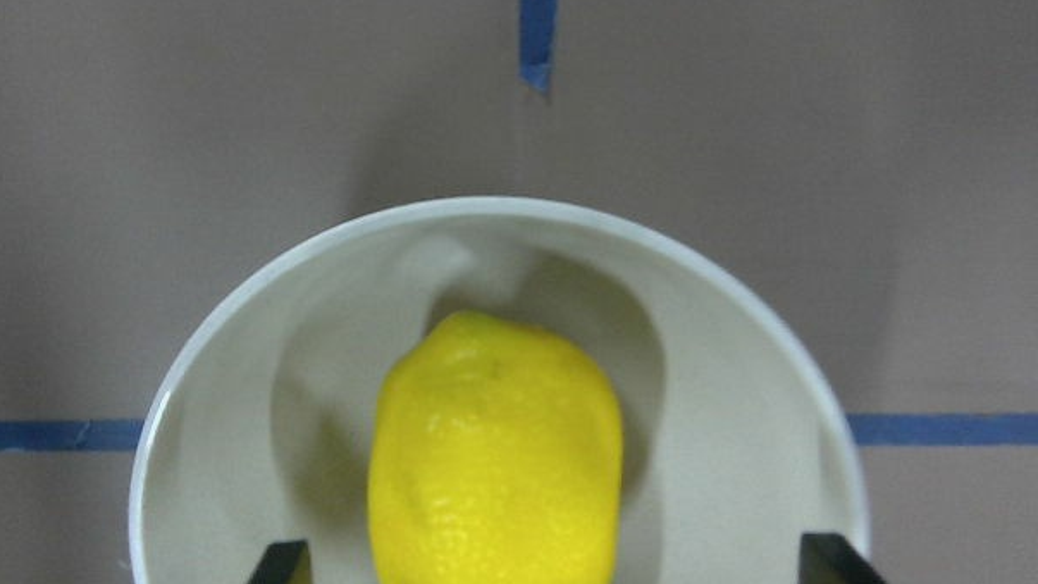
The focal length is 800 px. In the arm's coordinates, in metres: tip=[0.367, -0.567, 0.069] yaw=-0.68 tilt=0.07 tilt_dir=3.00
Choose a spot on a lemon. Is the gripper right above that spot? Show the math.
Lemon: at (496, 440)
Going straight down, the gripper lands at: (549, 528)
Error right in the picture: about -0.011 m
Error up in the picture: about 0.020 m
Picture right, in the arm's axes = (cos(yaw), sin(yaw)) = (cos(-0.68), sin(-0.68)) = (0.778, -0.629)
Picture up, in the arm's axes = (-sin(yaw), cos(yaw)) = (0.629, 0.778)
Move = error right * picture right + error up * picture up = -0.011 * (0.778, -0.629) + 0.020 * (0.629, 0.778) = (0.004, 0.022) m
New position = tip + move = (0.367, -0.567) + (0.004, 0.022) = (0.371, -0.545) m
Distance to move = sqrt(0.004^2 + 0.022^2) = 0.022 m
Lined up (within 0.02 m)? 0.022 >= 0.02, so no
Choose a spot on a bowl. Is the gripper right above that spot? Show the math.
Bowl: at (252, 457)
Going straight down, the gripper lands at: (549, 528)
Error right in the picture: about -0.074 m
Error up in the picture: about 0.006 m
Picture right, in the arm's axes = (cos(yaw), sin(yaw)) = (cos(-0.68), sin(-0.68)) = (0.778, -0.629)
Picture up, in the arm's axes = (-sin(yaw), cos(yaw)) = (0.629, 0.778)
Move = error right * picture right + error up * picture up = -0.074 * (0.778, -0.629) + 0.006 * (0.629, 0.778) = (-0.054, 0.051) m
New position = tip + move = (0.367, -0.567) + (-0.054, 0.051) = (0.313, -0.516) m
Distance to move = sqrt((-0.054)^2 + 0.051^2) = 0.074 m
Lined up (within 0.02 m)? 0.074 >= 0.02, so no
